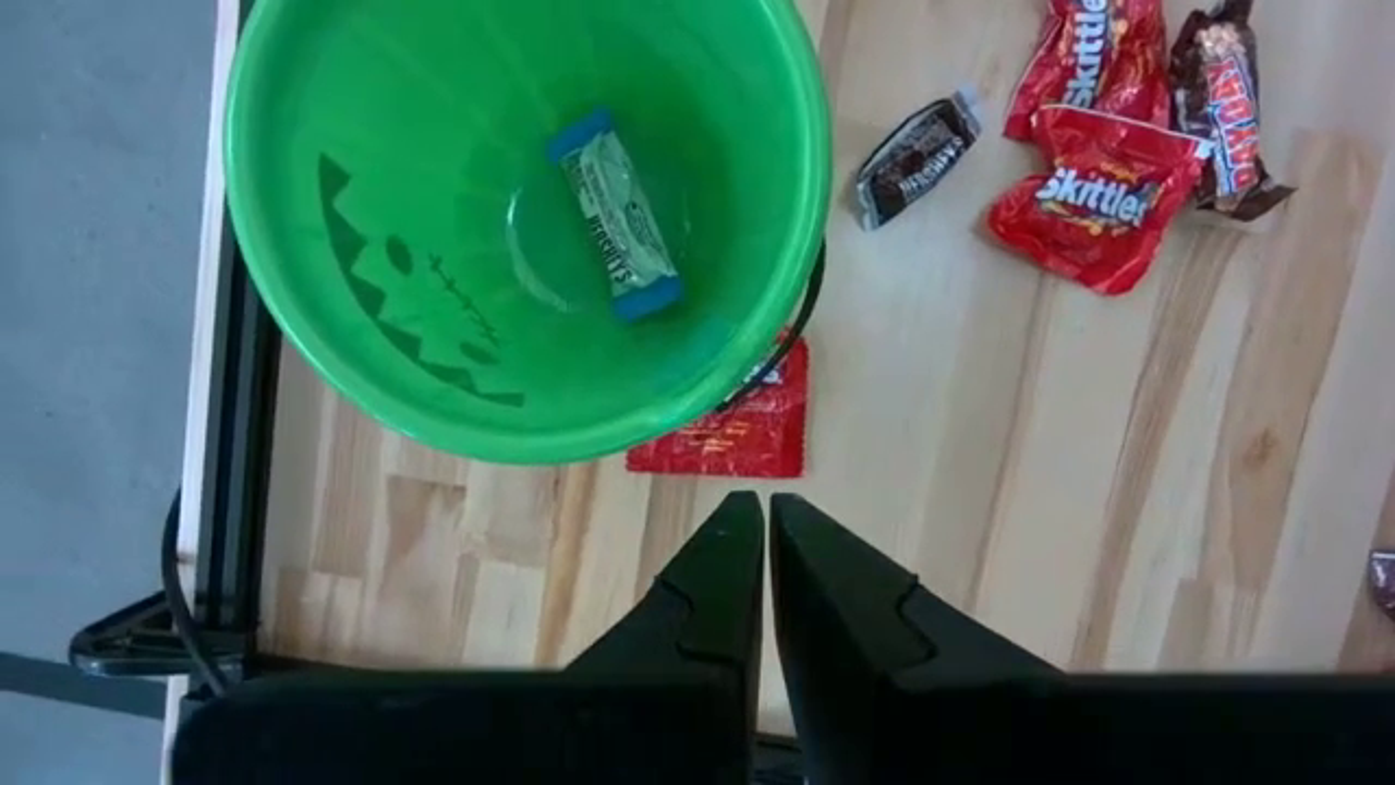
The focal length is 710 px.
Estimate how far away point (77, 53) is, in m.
1.108
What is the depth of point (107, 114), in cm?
111.8
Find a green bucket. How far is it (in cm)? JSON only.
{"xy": [328, 373], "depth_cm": 20.0}
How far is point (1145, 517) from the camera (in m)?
0.340
